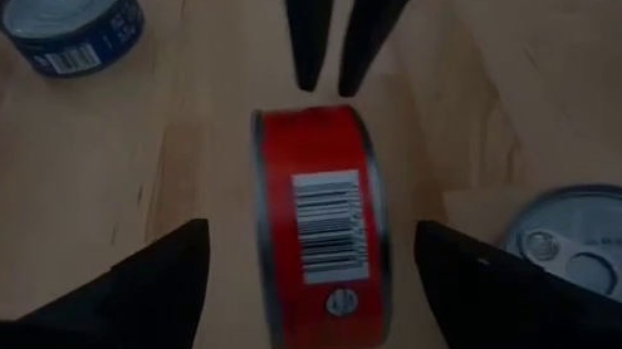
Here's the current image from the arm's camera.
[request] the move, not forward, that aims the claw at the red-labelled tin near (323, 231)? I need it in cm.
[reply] right by 0.1 cm, up by 0.4 cm
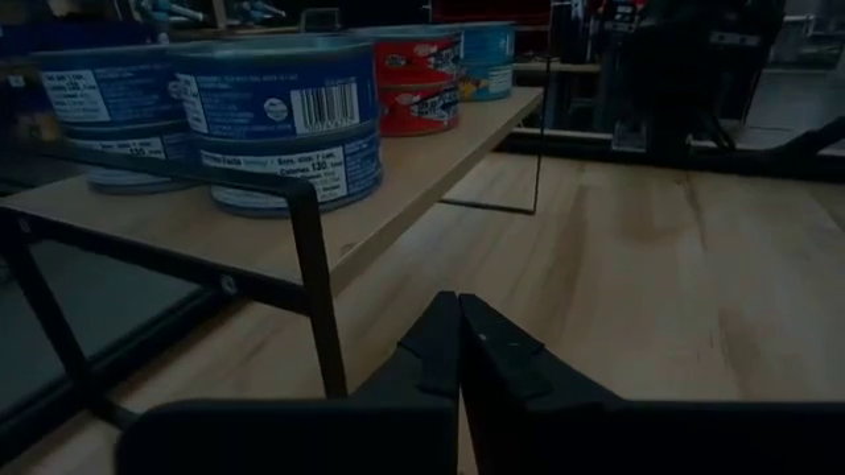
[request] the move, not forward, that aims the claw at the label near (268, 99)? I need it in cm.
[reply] left by 6.8 cm, up by 5.1 cm
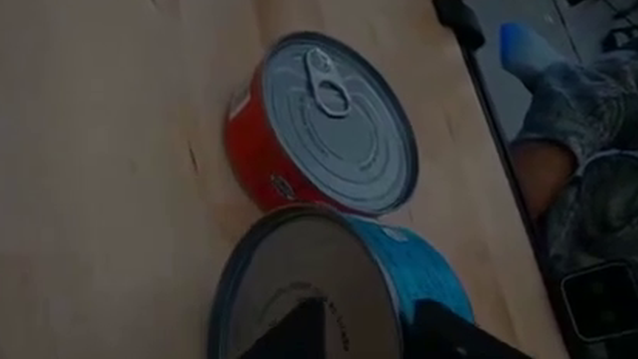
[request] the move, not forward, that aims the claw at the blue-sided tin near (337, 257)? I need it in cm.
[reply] left by 0.8 cm, up by 1.1 cm
